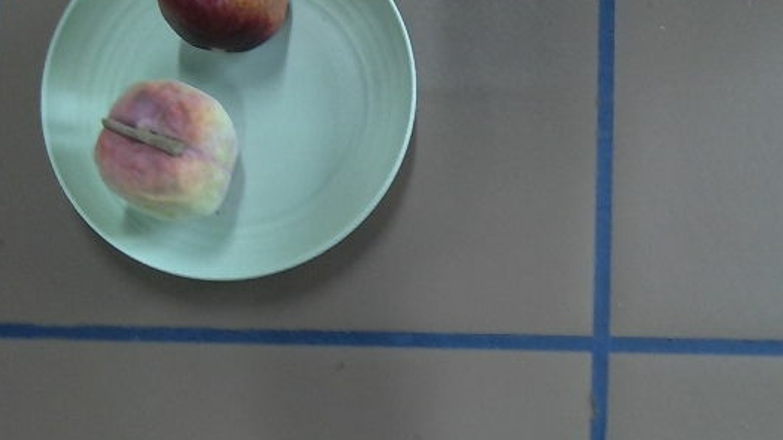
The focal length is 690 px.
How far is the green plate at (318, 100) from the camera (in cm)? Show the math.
True size ≈ 22.7 cm
Edges: (41, 106), (413, 106)
Size in pixels = 413 - 41 = 372 px
Distance from the camera = focal length × true size / size in pixels = 690 × 22.7 / 372 = 42.1 cm
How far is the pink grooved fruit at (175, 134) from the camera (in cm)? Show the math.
True size ≈ 7.2 cm
Edges: (142, 210), (196, 90)
Size in pixels = √((196 - 142)² + (210 - 90)²) = 132 px
Distance from the camera = focal length × true size / size in pixels = 690 × 7.2 / 132 = 37.6 cm
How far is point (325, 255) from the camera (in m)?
0.433
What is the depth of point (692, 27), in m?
0.430
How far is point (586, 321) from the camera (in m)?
0.423
